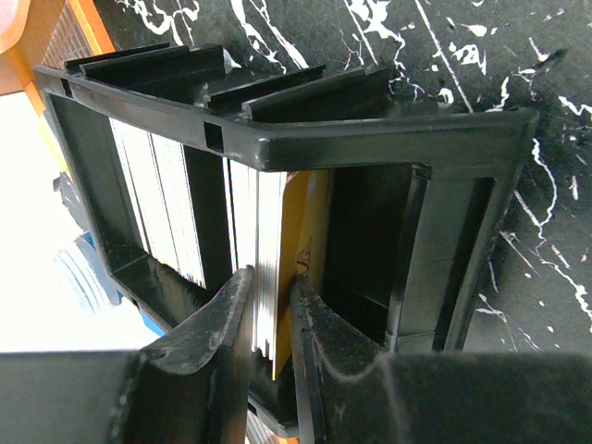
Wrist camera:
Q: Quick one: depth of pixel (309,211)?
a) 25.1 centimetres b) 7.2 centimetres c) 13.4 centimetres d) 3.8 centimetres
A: c
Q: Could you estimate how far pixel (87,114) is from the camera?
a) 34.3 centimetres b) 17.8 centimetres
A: b
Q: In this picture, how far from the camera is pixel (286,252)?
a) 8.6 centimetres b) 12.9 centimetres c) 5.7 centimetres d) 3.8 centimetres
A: b
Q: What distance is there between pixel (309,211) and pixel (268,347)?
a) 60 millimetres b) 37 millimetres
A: a
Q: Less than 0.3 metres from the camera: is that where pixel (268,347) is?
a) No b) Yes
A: b
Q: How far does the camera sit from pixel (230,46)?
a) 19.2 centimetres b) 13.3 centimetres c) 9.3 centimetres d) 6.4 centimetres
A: a
